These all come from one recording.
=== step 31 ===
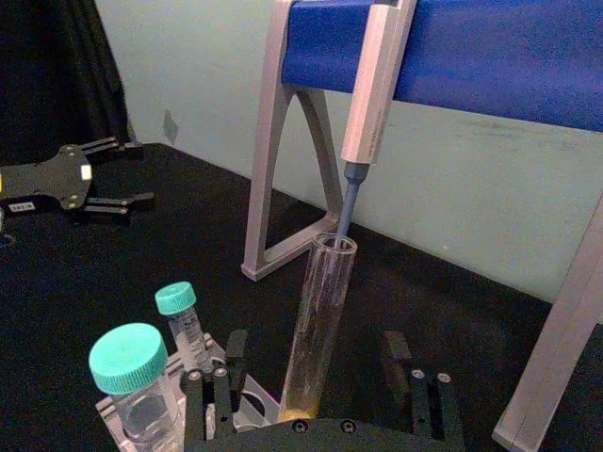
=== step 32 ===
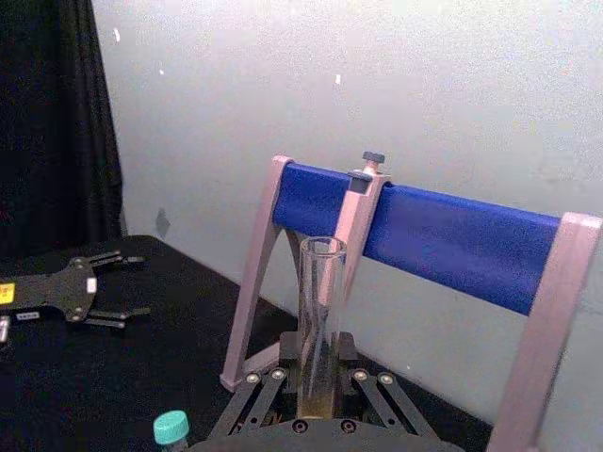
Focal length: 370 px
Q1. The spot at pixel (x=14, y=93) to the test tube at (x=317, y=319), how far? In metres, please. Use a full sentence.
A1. The 3D distance between the spot at pixel (x=14, y=93) and the test tube at (x=317, y=319) comes to 0.986 m.

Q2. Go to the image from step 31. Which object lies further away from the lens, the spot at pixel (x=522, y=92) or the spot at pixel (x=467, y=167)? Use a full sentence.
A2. Between the spot at pixel (x=522, y=92) and the spot at pixel (x=467, y=167), the more distant from the lens is the spot at pixel (x=467, y=167).

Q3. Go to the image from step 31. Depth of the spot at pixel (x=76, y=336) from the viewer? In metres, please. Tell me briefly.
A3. The depth of the spot at pixel (x=76, y=336) is 0.347 m.

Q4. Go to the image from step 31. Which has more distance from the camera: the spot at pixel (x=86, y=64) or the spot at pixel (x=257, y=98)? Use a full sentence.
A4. For the spot at pixel (x=257, y=98) versus the spot at pixel (x=86, y=64), the deeper object is the spot at pixel (x=86, y=64).

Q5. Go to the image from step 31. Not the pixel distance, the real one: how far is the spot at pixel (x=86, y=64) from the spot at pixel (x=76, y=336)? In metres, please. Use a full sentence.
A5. The Euclidean distance from the spot at pixel (x=86, y=64) to the spot at pixel (x=76, y=336) measures 0.719 m.

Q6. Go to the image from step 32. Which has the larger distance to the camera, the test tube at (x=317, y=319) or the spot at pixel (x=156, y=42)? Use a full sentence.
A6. Between the test tube at (x=317, y=319) and the spot at pixel (x=156, y=42), the object deeper in the scene is the spot at pixel (x=156, y=42).

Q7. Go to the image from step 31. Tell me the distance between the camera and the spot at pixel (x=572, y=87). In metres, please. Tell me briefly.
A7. The depth of the spot at pixel (x=572, y=87) is 0.193 m.

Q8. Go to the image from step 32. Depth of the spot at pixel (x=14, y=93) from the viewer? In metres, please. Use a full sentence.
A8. From where the picture was taken, the spot at pixel (x=14, y=93) is about 0.813 m away.

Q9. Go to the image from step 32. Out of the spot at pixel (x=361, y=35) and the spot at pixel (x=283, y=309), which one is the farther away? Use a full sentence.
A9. Between the spot at pixel (x=361, y=35) and the spot at pixel (x=283, y=309), the more distant from the lens is the spot at pixel (x=283, y=309).

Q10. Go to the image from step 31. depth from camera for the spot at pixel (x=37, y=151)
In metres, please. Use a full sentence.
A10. The spot at pixel (x=37, y=151) lies at roughly 0.854 m from the camera.

